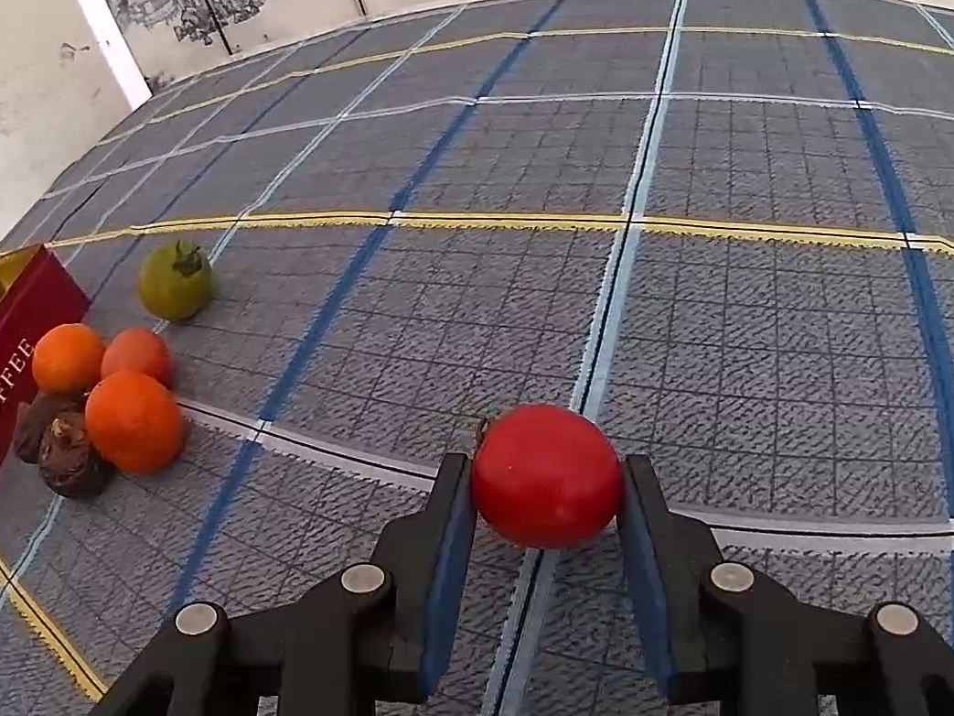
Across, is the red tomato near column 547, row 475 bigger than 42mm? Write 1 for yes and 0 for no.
0
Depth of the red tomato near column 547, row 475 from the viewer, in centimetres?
I'd say 10.4cm.
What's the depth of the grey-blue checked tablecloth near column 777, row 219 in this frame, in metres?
The depth is 0.191m.
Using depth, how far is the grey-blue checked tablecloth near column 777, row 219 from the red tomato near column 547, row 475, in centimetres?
It's about 13.9cm.
